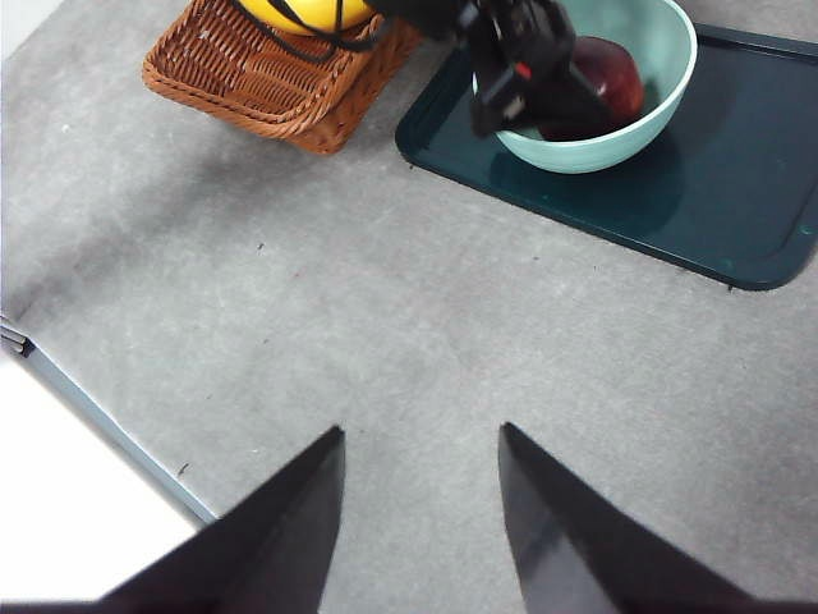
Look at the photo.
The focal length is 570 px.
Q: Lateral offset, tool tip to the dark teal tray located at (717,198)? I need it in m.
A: right 0.165
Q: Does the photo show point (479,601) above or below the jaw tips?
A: below
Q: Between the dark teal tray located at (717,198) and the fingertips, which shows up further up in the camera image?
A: the dark teal tray located at (717,198)
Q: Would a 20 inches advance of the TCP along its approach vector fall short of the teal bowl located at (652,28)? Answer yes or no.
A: no
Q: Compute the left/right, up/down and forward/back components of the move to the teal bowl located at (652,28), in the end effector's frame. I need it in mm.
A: right 134, up 100 and forward 264
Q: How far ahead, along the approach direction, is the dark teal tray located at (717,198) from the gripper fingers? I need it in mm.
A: 217
